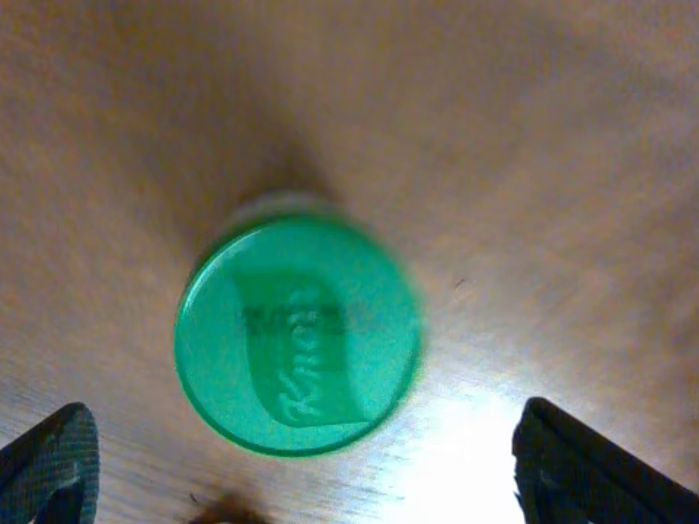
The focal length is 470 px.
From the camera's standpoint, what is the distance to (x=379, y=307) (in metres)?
0.123

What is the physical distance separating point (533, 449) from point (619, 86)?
0.610 ft

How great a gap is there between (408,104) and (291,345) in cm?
12.0

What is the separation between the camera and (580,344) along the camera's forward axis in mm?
235

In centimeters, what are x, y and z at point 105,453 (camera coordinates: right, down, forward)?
(-10.9, 8.5, 20.6)

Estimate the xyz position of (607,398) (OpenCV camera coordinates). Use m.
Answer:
(0.133, 0.070, 0.245)

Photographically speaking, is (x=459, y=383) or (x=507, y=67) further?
(x=459, y=383)

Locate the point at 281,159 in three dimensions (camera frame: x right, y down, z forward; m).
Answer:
(-0.028, -0.042, 0.192)

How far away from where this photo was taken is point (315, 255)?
0.117 metres

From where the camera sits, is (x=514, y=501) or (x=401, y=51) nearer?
(x=401, y=51)

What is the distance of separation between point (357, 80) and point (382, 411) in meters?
0.129

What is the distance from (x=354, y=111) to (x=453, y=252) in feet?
0.247

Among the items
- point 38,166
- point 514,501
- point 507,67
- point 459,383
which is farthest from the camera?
point 514,501

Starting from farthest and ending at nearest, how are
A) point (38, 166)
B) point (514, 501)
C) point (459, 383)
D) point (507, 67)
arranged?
point (514, 501)
point (459, 383)
point (507, 67)
point (38, 166)

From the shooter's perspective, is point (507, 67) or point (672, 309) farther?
point (672, 309)

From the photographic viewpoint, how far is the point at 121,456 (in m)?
0.208

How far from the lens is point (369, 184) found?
0.200 metres

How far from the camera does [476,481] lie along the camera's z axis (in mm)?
243

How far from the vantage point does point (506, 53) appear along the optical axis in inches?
7.78

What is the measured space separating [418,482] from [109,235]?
186 millimetres

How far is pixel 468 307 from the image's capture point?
0.220 meters

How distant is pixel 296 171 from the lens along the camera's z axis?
0.636 feet

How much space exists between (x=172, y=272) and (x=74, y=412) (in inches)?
4.60
